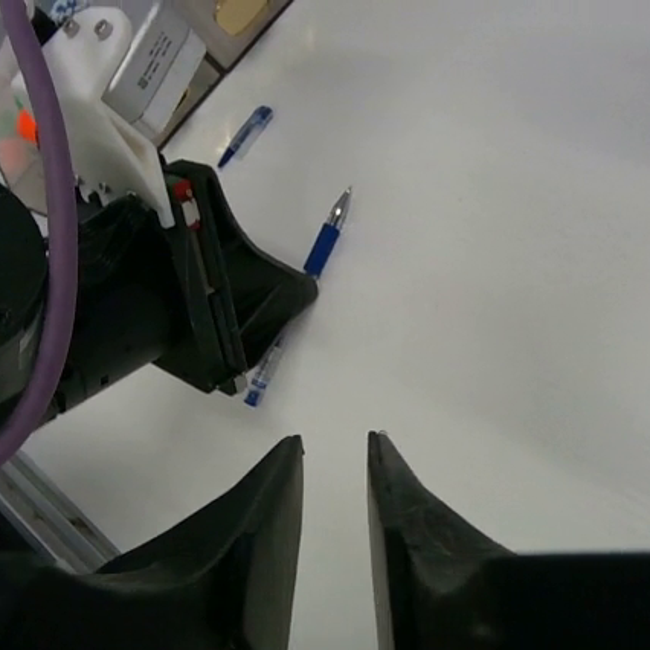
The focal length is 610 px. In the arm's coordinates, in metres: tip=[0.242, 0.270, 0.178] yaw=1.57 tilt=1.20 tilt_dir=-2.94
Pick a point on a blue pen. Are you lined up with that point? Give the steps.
Blue pen: at (263, 115)
Going straight down, the gripper lands at: (498, 491)
Error right in the image ≈ -0.131 m
Error up in the image ≈ 0.244 m
Image right, in the arm's axes = (cos(yaw), sin(yaw)) = (cos(1.57), sin(1.57)) = (0.001, 1.000)
Image up, in the arm's axes = (-sin(yaw), cos(yaw)) = (-1.000, 0.001)
Move = error right × image right + error up × image up = -0.131 × (0.001, 1.000) + 0.244 × (-1.000, 0.001) = (-0.244, -0.131) m
Target = tip + move = (0.242, 0.270) + (-0.244, -0.131) = (-0.002, 0.139) m
Distance to move = √((-0.244)² + (-0.131)²) = 0.277 m
Lined up (within 0.02 m)? 0.277 ≥ 0.02, so no
